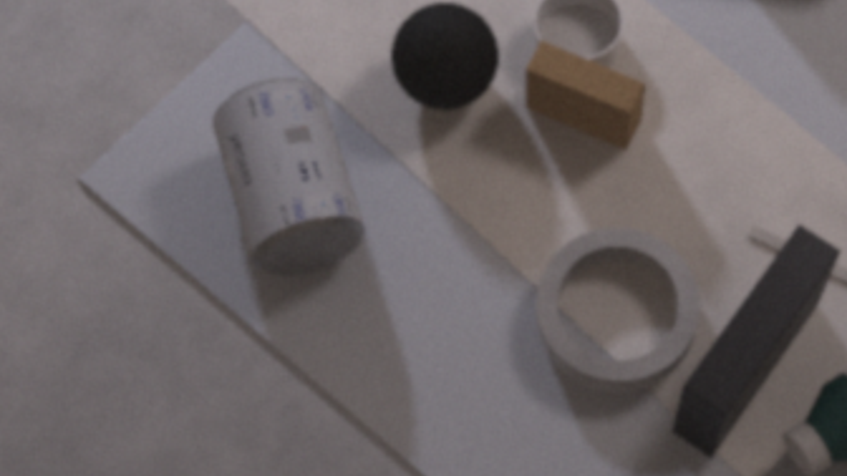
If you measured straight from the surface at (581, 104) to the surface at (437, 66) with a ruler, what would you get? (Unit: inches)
3.8
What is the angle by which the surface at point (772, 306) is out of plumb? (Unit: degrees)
90
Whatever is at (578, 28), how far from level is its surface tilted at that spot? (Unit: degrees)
0
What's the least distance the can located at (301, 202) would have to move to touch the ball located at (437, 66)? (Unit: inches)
1.9
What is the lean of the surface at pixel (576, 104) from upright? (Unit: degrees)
1
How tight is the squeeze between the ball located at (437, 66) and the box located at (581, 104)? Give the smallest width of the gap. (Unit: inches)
0.8
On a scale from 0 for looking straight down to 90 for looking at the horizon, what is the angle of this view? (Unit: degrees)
23
